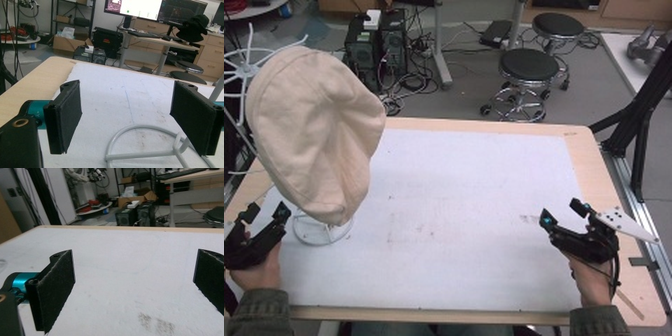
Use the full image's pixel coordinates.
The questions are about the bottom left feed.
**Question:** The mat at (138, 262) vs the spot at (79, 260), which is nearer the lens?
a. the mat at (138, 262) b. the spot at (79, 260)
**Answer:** a

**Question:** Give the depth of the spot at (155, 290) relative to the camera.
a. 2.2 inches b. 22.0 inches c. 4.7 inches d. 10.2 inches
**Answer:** d

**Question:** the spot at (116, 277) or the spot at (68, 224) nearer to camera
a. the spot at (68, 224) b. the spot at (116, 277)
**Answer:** b

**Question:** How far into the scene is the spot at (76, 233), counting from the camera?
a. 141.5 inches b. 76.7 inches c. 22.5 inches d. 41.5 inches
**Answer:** c

